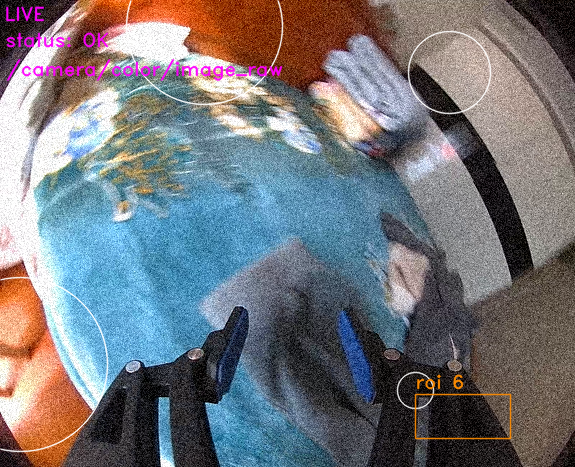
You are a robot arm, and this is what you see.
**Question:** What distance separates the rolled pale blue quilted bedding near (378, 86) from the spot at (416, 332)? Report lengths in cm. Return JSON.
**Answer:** {"value_cm": 89.6}

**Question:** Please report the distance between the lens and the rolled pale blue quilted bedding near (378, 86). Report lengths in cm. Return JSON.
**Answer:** {"value_cm": 66.3}

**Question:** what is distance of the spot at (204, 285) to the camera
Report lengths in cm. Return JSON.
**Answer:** {"value_cm": 19.0}

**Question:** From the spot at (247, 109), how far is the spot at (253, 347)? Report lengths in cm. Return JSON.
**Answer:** {"value_cm": 47.3}

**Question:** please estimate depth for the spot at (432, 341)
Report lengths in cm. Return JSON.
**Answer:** {"value_cm": 37.9}

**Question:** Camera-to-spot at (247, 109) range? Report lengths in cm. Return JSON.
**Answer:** {"value_cm": 41.6}

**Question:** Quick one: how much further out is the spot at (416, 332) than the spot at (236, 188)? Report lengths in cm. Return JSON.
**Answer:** {"value_cm": 10.2}

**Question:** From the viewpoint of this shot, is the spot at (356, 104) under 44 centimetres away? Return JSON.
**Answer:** {"value": false}

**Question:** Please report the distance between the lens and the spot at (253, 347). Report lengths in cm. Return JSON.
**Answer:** {"value_cm": 18.7}

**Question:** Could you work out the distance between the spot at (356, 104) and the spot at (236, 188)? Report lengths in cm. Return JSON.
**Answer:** {"value_cm": 84.0}

